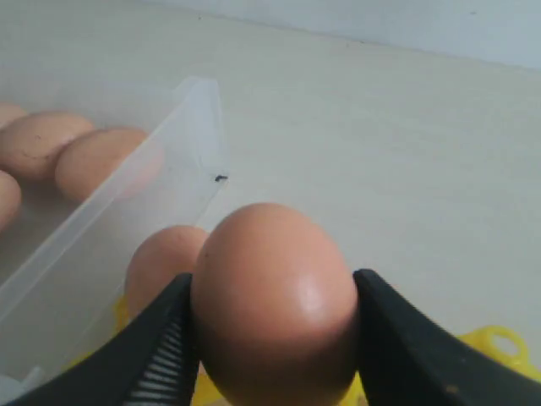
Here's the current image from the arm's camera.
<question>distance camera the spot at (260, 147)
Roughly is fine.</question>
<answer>About 30 centimeters.</answer>
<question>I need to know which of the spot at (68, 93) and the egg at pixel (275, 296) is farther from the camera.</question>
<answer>The spot at (68, 93).</answer>
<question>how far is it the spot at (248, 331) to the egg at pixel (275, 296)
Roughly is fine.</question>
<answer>About 1 centimeter.</answer>
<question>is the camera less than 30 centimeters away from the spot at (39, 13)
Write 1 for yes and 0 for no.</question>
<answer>0</answer>
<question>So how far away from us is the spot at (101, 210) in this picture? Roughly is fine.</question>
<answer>About 18 centimeters.</answer>
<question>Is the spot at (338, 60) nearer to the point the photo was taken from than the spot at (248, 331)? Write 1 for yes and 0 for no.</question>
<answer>0</answer>
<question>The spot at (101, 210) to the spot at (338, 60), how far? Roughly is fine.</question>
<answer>About 29 centimeters.</answer>
